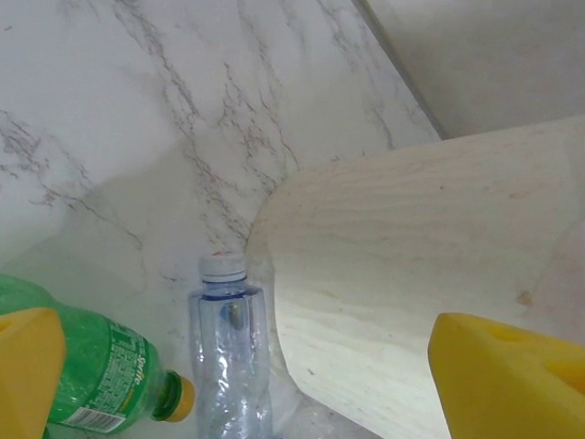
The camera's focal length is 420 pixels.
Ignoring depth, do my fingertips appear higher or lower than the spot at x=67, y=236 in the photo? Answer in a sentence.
In the photo, the fingertips appear lower than the spot at x=67, y=236.
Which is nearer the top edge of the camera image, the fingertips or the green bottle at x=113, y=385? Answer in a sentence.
The fingertips are closer to the top edge than the green bottle at x=113, y=385.
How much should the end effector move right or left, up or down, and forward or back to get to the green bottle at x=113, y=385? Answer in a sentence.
The end effector reaches the green bottle at x=113, y=385 with its fingertips after moving 7 cm to the left, 12 cm down and 8 cm forward.
